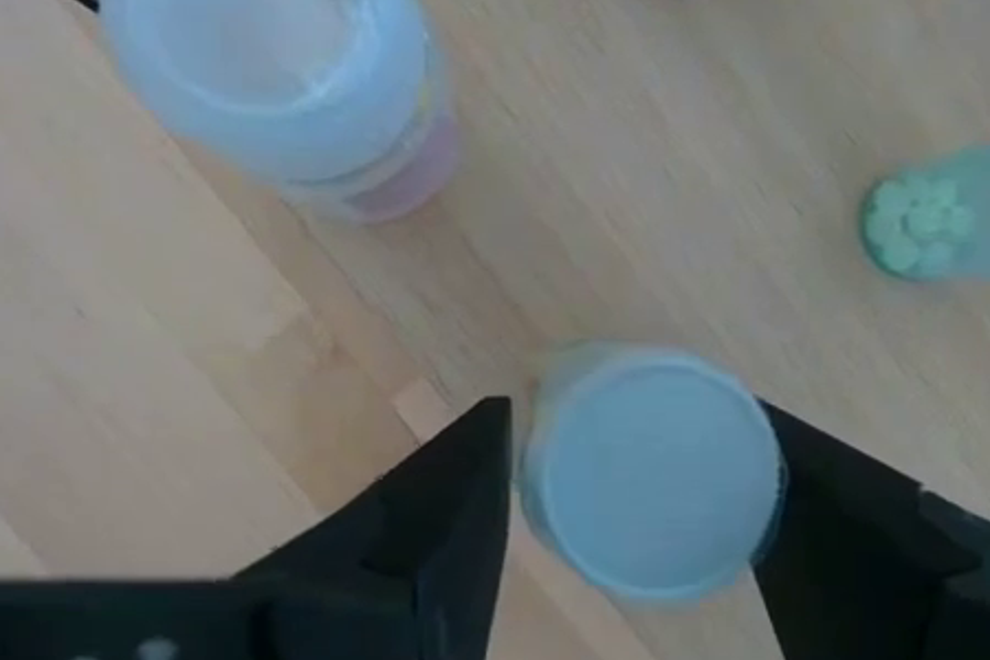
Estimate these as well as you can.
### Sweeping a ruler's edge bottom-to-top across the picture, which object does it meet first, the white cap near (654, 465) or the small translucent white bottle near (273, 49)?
The white cap.

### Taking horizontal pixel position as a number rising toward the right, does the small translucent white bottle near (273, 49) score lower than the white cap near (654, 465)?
Yes.

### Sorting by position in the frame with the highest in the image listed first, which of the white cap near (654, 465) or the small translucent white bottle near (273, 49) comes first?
The small translucent white bottle.

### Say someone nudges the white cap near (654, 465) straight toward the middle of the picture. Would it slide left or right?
Left.

